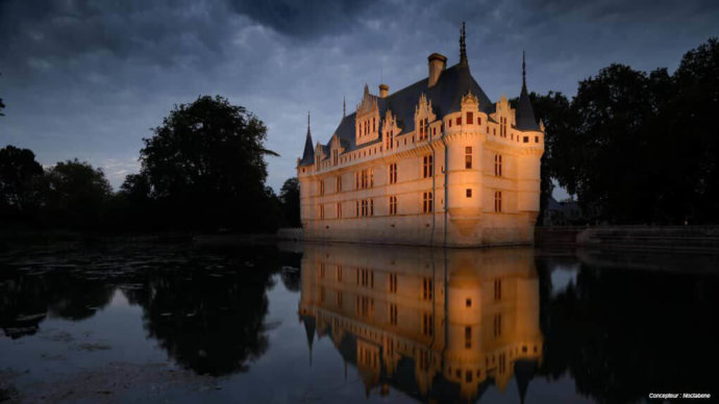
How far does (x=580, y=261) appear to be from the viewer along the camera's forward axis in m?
17.7

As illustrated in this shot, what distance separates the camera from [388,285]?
36.0 feet

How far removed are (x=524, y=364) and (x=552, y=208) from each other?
81.5 meters

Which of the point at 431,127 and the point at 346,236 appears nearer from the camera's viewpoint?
the point at 431,127

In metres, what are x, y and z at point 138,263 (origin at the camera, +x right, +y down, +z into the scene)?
(-10.09, 2.83, 17.27)

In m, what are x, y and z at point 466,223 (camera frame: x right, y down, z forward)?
(7.87, 1.57, 27.91)

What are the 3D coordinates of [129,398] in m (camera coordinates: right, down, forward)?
(-2.33, 1.99, 3.84)

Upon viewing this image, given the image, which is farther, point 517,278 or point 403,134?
point 403,134

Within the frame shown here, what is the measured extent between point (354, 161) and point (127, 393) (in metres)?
35.2

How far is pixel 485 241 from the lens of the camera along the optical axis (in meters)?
29.2

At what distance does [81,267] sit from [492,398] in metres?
17.6

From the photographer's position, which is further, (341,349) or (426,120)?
(426,120)

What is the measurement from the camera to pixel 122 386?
13.6ft

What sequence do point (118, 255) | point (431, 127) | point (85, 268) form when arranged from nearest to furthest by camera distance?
point (85, 268)
point (118, 255)
point (431, 127)

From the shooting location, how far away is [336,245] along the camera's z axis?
35969mm

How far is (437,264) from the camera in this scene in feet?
54.2

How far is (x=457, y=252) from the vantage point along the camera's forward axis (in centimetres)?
2414

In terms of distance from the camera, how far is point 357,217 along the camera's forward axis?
3831 centimetres

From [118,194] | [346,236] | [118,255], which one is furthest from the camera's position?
[118,194]

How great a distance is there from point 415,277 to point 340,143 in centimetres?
3064

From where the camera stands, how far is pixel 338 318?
726 centimetres

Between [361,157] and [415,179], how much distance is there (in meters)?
7.91

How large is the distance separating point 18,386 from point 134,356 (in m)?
1.23
